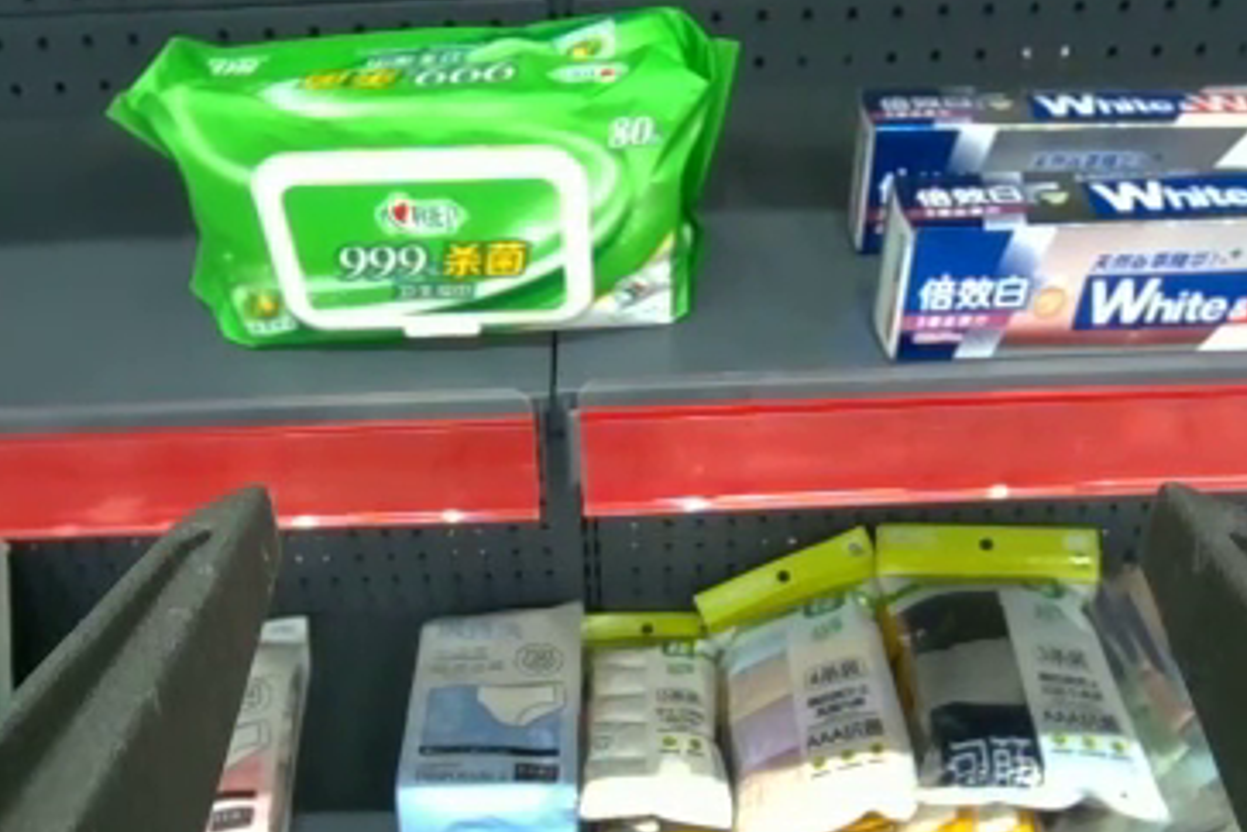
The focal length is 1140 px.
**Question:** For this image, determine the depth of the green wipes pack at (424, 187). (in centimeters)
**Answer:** roughly 39.1 centimeters

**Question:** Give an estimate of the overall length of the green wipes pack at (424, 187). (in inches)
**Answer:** roughly 7.3 inches

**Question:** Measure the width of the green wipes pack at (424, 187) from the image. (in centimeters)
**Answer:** roughly 11.0 centimeters

